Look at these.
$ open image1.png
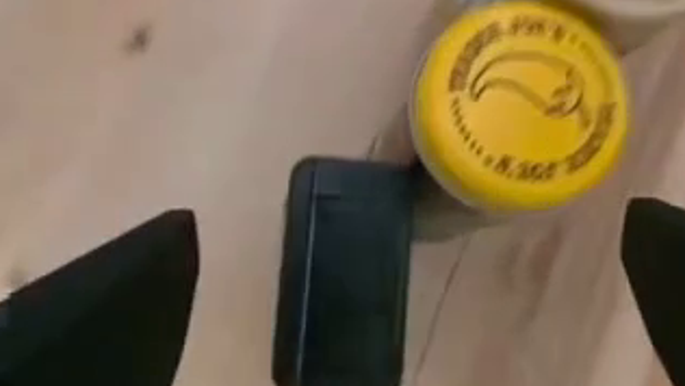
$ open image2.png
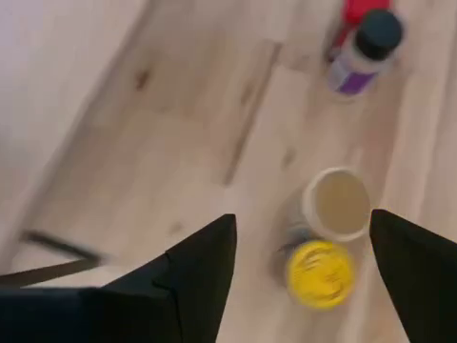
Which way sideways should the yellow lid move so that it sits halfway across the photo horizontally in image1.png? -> left
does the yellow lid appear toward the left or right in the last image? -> right
